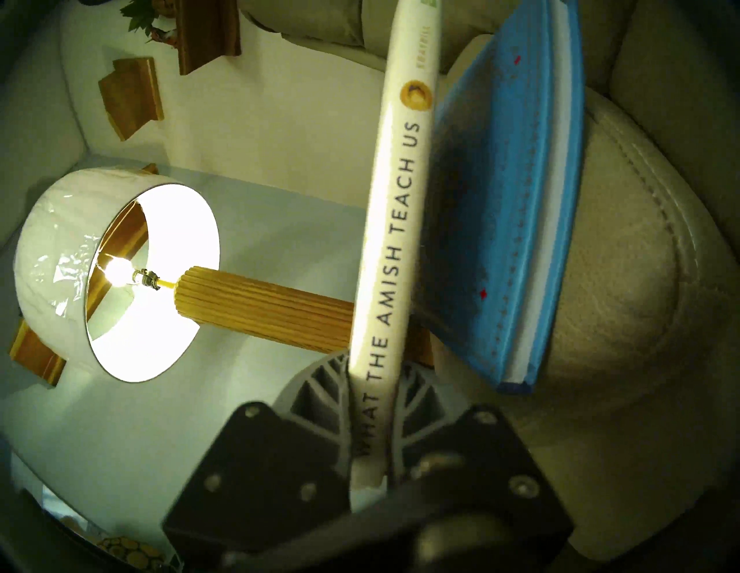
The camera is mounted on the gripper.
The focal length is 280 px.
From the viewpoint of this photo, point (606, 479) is 3.9 in away.
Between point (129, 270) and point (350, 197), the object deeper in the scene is point (350, 197).
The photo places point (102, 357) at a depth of 18.8 in.
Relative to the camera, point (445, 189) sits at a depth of 6.5 in.
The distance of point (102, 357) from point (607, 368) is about 29.1 in.
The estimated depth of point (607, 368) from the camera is 3.2 in.
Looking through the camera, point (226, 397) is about 31.4 in away.
